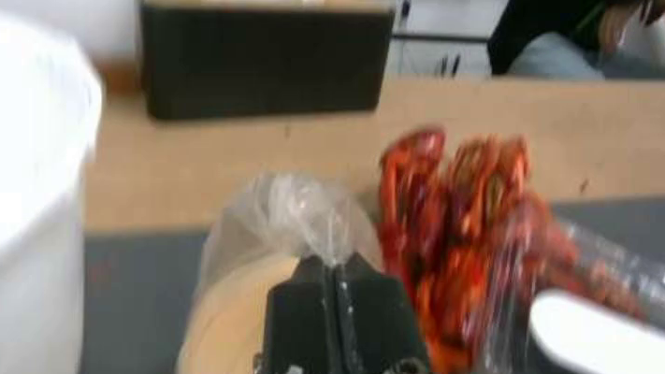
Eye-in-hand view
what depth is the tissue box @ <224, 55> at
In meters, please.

0.371

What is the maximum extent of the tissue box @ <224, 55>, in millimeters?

219

